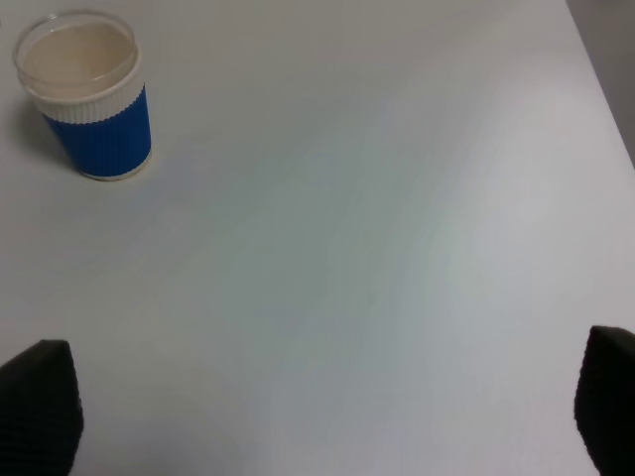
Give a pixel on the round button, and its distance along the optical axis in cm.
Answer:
I don't see a round button.
